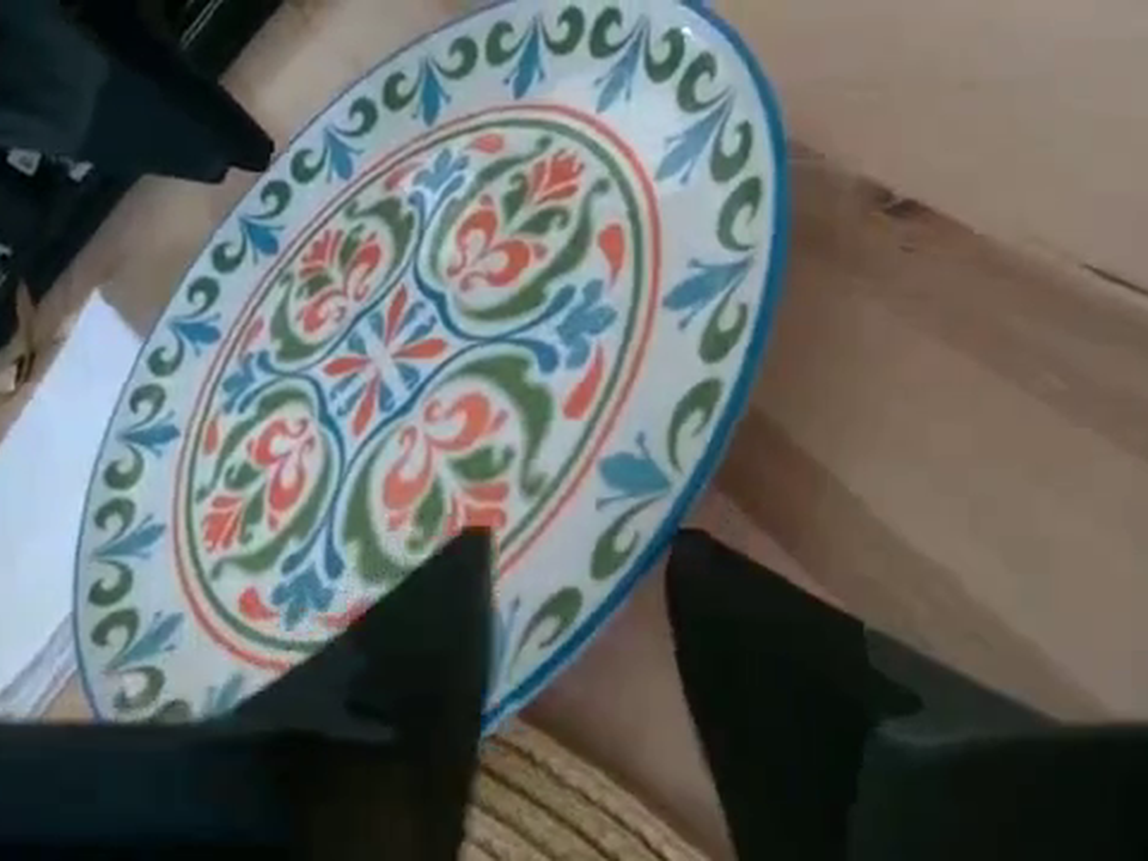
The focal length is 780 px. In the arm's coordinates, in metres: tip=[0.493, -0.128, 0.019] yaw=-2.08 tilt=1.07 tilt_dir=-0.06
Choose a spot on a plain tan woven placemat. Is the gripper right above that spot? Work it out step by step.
Plain tan woven placemat: at (553, 811)
Spot straight below the gripper: (600, 566)
Offset right in the image ≈ -0.022 m
Offset up in the image ≈ -0.028 m
Image right, in the arm's axes = (cos(yaw), sin(yaw)) = (cos(-2.08), sin(-2.08)) = (-0.487, -0.873)
Image up, in the arm's axes = (-sin(yaw), cos(yaw)) = (0.873, -0.487)
Move = offset right × image right + offset up × image up = -0.022 × (-0.487, -0.873) + (-0.028) × (0.873, -0.487) = (-0.014, 0.033) m
New position = tip + move = (0.493, -0.128) + (-0.014, 0.033) = (0.479, -0.095) m
Length of the move = √((-0.014)² + 0.033²) = 0.036 m
Lined up (within 0.02 m)? 0.036 ≥ 0.02, so no
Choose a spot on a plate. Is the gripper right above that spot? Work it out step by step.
Plate: at (453, 350)
Spot straight below the gripper: (600, 566)
Offset right in the image ≈ -0.042 m
Offset up in the image ≈ 0.065 m
Image right, in the arm's axes = (cos(yaw), sin(yaw)) = (cos(-2.08), sin(-2.08)) = (-0.487, -0.873)
Image up, in the arm's axes = (-sin(yaw), cos(yaw)) = (0.873, -0.487)
Move = offset right × image right + offset up × image up = -0.042 × (-0.487, -0.873) + 0.065 × (0.873, -0.487) = (0.077, 0.005) m
New position = tip + move = (0.493, -0.128) + (0.077, 0.005) = (0.570, -0.123) m
Length of the move = √(0.077² + 0.005²) = 0.077 m
Lined up (within 0.02 m)? 0.077 ≥ 0.02, so no
